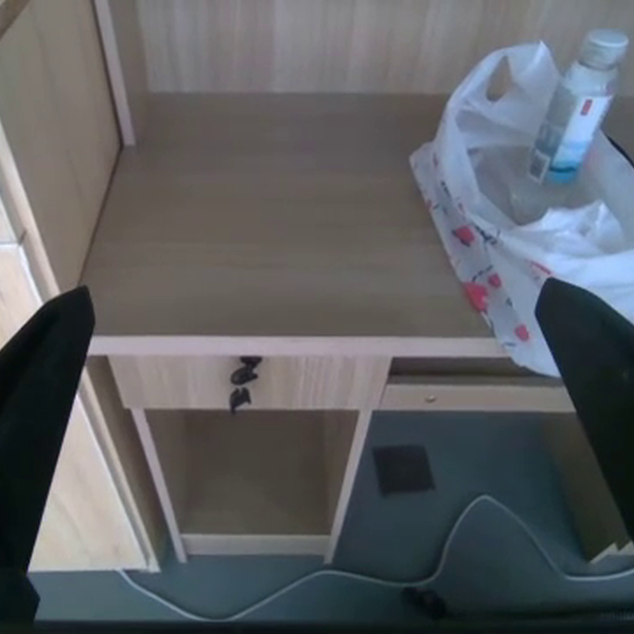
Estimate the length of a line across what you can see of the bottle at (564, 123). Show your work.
Real size ~ 4.8 cm
Edges: (546, 116), (593, 136)
Size in pixels = sqrt((593 - 546)**2 + (136 - 116)**2) = 51 px
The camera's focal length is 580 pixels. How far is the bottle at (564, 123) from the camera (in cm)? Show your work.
Distance = focal length * real size / size in pixels = 580 * 4.8 / 51 = 54.6 cm
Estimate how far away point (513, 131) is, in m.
0.66
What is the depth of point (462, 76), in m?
0.77
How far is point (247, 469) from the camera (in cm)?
102.6
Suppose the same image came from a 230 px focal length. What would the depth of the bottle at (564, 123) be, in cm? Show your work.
Distance = focal length * real size / size in pixels = 230 * 4.8 / 51 = 21.6 cm
